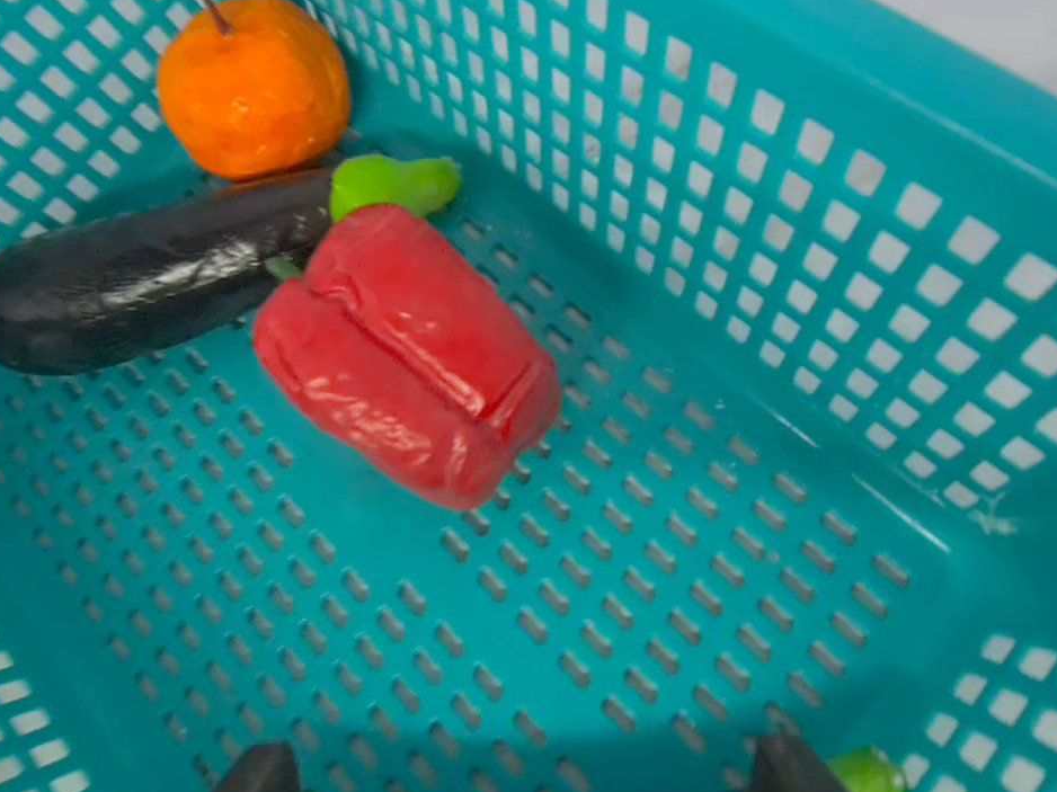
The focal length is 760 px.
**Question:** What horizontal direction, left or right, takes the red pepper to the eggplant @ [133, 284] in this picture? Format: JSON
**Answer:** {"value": "left"}

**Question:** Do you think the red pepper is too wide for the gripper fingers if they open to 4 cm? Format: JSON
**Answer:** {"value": true}

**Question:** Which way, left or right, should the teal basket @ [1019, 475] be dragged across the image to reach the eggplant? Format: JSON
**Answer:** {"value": "left"}

